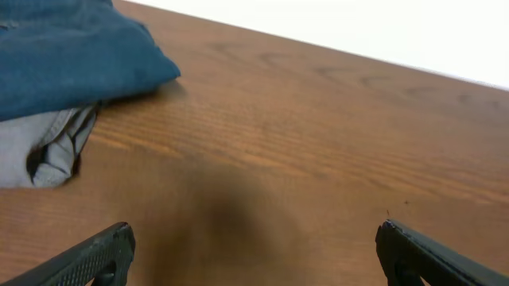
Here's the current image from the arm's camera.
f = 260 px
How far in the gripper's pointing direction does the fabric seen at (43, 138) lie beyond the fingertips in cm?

13.8

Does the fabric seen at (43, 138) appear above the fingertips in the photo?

yes

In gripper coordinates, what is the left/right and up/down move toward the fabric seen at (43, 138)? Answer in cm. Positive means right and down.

(-19.2, 2.5)

